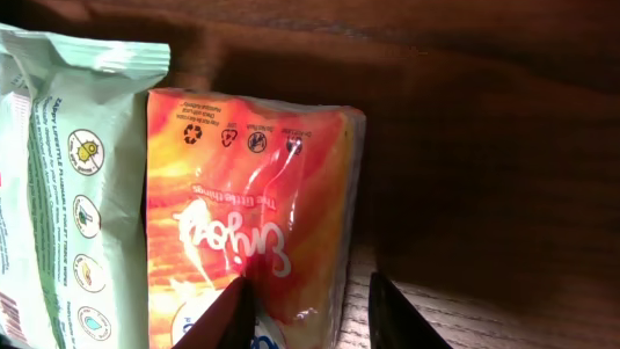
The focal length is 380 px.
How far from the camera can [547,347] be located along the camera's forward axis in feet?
0.310

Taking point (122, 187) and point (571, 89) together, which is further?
point (122, 187)

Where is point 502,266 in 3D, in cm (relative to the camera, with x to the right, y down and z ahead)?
(4.8, 2.3, 9.5)

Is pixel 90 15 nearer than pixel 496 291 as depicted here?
No

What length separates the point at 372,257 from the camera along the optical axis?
10.6 cm

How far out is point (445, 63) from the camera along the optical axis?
0.306 ft

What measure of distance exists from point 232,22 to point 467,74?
68mm

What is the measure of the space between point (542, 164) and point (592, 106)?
16 millimetres

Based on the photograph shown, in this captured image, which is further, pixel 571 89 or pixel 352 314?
pixel 352 314

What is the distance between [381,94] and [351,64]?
12 millimetres

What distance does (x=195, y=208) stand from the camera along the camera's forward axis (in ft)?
0.300

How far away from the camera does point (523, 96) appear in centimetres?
8.9

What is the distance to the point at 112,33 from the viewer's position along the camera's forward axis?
0.126m

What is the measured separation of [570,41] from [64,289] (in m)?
0.157

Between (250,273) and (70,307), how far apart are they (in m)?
0.074

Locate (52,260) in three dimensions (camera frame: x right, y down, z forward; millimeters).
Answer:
(-83, 28, 119)

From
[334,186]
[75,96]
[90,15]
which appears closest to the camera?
[334,186]

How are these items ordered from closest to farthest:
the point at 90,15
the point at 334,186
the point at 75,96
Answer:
the point at 334,186 → the point at 75,96 → the point at 90,15

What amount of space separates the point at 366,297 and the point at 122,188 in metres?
0.077

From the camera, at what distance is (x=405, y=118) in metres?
0.098

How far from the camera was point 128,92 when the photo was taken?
0.103m

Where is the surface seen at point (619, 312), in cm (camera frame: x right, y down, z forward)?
(7.2, 3.2, 8.8)

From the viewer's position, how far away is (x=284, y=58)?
0.107 m
